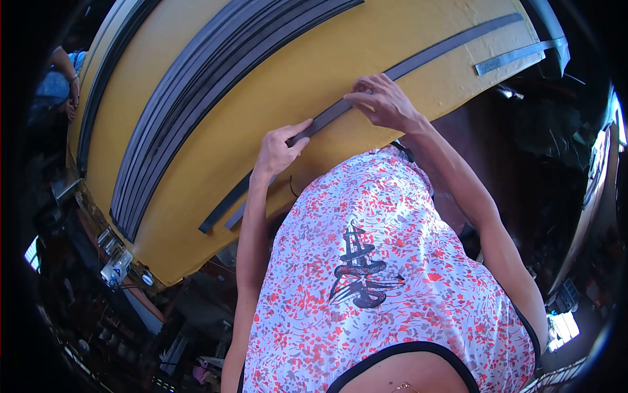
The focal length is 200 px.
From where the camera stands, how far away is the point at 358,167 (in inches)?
13.62

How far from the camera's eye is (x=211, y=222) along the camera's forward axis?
1.798 ft

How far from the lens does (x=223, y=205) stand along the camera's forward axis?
1.715 ft

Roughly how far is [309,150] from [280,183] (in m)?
0.11

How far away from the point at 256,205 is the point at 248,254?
3.85 inches

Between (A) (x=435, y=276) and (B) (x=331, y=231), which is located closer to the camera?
(A) (x=435, y=276)

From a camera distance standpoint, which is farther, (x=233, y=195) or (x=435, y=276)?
(x=233, y=195)

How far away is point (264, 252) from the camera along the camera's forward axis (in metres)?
0.38

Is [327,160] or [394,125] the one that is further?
[327,160]

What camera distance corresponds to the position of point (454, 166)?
12.14 inches

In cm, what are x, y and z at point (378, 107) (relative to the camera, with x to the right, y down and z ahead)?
(9.5, -15.9, 32.4)

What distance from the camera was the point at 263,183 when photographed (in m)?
0.37

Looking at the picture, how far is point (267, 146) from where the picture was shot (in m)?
0.37

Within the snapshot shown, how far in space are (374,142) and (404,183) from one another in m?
0.16

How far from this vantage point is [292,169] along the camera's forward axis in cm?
46.5

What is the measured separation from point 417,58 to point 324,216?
38.8cm

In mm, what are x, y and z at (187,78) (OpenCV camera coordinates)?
(-311, -268, 313)

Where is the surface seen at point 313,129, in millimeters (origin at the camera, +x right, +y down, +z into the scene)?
(-25, -145, 417)

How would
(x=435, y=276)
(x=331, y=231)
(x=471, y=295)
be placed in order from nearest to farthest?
(x=471, y=295)
(x=435, y=276)
(x=331, y=231)

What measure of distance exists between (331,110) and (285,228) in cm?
25.9

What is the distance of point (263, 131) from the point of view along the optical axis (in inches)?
17.08

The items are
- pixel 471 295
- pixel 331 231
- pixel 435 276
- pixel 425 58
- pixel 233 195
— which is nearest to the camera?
pixel 471 295

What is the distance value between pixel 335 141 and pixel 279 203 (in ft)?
0.68
